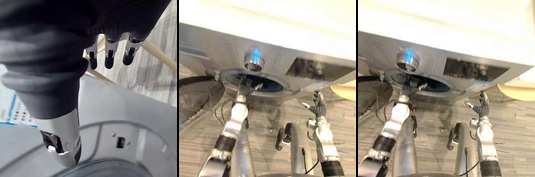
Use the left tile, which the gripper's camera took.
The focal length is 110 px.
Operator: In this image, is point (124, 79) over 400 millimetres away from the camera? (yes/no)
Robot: yes
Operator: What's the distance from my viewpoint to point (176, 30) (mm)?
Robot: It's 565 millimetres away.
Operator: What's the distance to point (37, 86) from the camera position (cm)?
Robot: The depth is 5.3 centimetres.
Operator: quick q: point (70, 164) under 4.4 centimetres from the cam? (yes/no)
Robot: no
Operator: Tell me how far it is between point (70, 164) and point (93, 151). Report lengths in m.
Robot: Looks like 0.080 metres.
